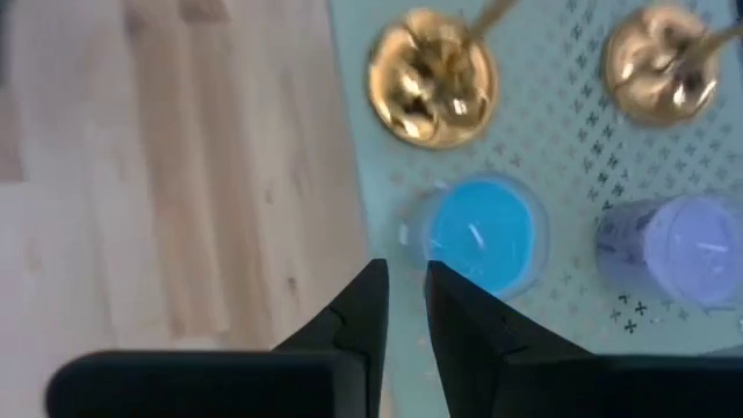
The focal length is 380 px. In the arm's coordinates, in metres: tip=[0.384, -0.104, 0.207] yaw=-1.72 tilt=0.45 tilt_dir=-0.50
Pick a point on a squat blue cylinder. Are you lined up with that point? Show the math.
Squat blue cylinder: pixel (482, 237)
Where the gripper would land: (345, 248)
Error right in the picture ≈ 0.038 m
Error up in the picture ≈ 0.011 m
Picture right, in the arm's axes = (cos(yaw), sin(yaw)) = (cos(-1.72), sin(-1.72)) = (-0.149, -0.989)
Picture up, in the arm's axes = (-sin(yaw), cos(yaw)) = (0.989, -0.149)
Move = error right × picture right + error up × picture up = 0.038 × (-0.149, -0.989) + 0.011 × (0.989, -0.149) = (0.005, -0.039) m
Goal = tip + move = (0.384, -0.104) + (0.005, -0.039) = (0.389, -0.143) m
Length of the move = √(0.005² + (-0.039)²) = 0.039 m
Lined up (within 0.02 m)? 0.039 ≥ 0.02, so no
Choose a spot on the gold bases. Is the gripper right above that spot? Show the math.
Gold bases: pixel (432, 76)
Where the gripper would land: (345, 248)
Error right in the picture ≈ 0.026 m
Error up in the picture ≈ 0.085 m
Picture right, in the arm's axes = (cos(yaw), sin(yaw)) = (cos(-1.72), sin(-1.72)) = (-0.149, -0.989)
Picture up, in the arm's axes = (-sin(yaw), cos(yaw)) = (0.989, -0.149)
Move = error right × picture right + error up × picture up = 0.026 × (-0.149, -0.989) + 0.085 × (0.989, -0.149) = (0.080, -0.038) m
Goal = tip + move = (0.384, -0.104) + (0.080, -0.038) = (0.464, -0.142) m
Length of the move = √(0.080² + (-0.038)²) = 0.089 m
Lined up (within 0.02 m)? 0.089 ≥ 0.02, so no
